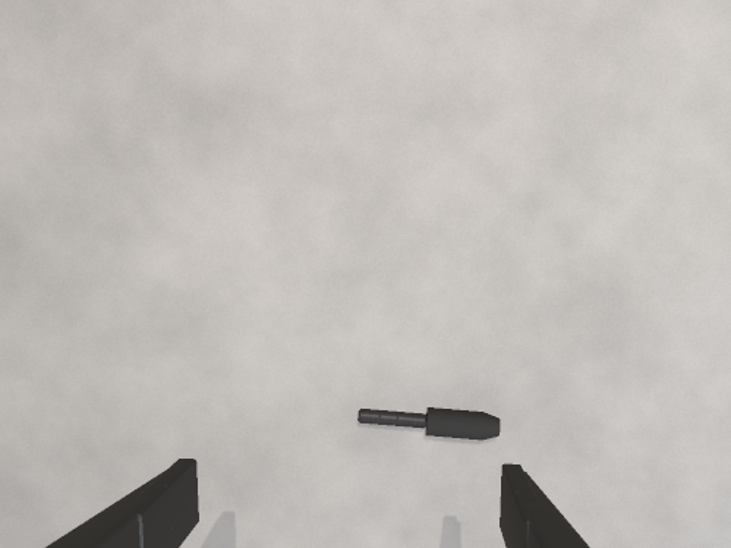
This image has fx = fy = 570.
the plug at (438, 422) distance to camera:
24 cm
true distance the plug at (438, 422) to the surface at (47, 371):
18 cm
sensor-to-surface at (639, 107) distance:
23 cm
